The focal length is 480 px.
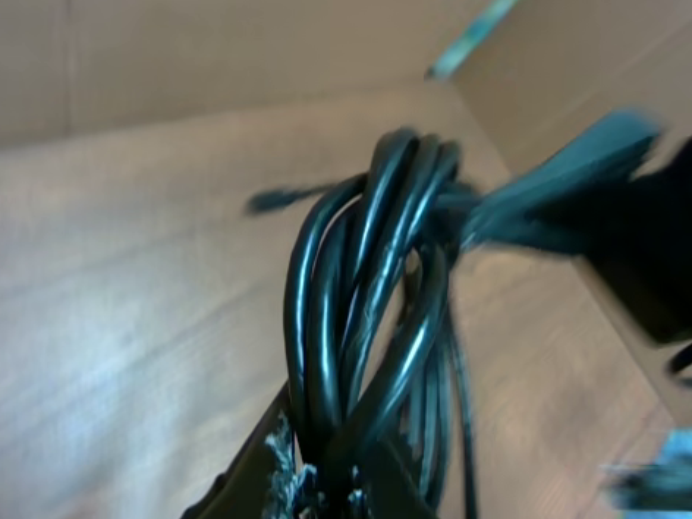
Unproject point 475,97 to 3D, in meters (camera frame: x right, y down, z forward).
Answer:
(0.268, -0.336, 0.993)

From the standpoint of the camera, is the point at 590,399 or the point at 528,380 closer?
the point at 528,380

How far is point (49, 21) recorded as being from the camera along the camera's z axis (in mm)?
424

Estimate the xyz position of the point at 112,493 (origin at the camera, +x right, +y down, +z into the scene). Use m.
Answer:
(-0.220, 0.220, 0.438)

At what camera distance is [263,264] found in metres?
0.617

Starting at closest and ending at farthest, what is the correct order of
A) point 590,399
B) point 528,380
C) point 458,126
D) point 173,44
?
point 173,44 < point 528,380 < point 590,399 < point 458,126

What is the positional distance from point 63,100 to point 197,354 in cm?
31.8

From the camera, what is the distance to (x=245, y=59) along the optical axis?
0.621 metres

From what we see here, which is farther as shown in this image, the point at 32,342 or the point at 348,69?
the point at 348,69

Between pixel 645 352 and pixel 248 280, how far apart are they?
76.4 centimetres

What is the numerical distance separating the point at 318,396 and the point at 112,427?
0.459 meters

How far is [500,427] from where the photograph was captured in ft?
2.274

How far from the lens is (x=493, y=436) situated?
681 mm

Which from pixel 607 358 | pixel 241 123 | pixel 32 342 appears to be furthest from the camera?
pixel 607 358

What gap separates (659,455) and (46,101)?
3.482ft

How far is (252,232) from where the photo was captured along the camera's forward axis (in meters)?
0.629

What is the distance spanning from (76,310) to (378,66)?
0.616 meters

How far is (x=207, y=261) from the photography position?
58.2 centimetres

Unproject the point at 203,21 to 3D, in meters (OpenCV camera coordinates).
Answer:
(-0.160, -0.266, 0.524)

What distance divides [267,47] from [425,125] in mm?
383

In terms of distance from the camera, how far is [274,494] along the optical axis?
0.201 feet

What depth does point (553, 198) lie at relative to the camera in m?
0.177

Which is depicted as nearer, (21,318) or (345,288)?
(345,288)
